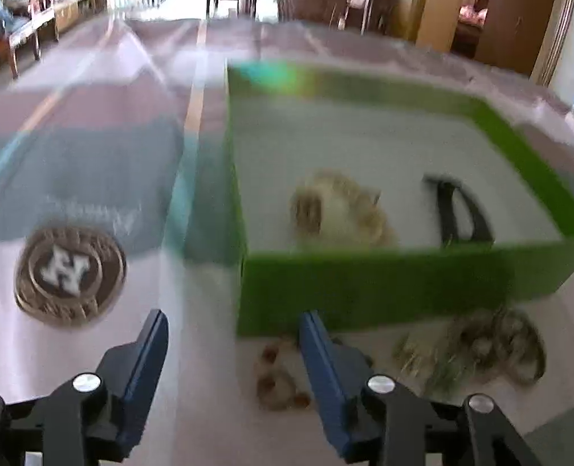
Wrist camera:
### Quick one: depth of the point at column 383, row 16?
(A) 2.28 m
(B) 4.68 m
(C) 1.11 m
A

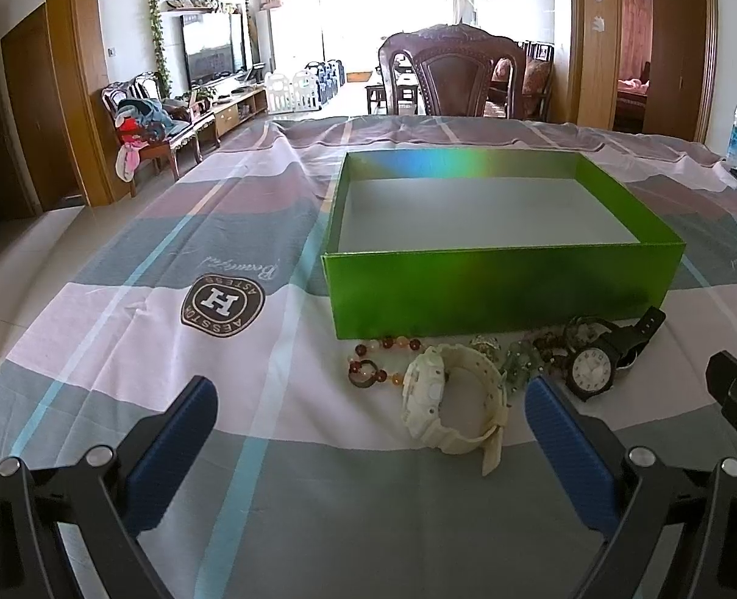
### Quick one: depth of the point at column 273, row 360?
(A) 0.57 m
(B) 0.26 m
B

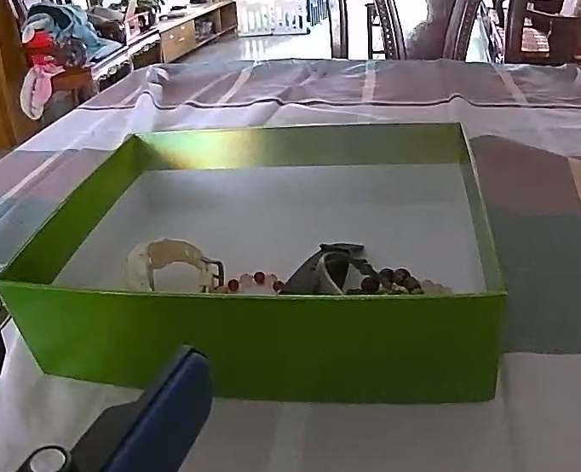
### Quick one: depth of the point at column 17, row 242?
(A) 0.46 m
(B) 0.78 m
A

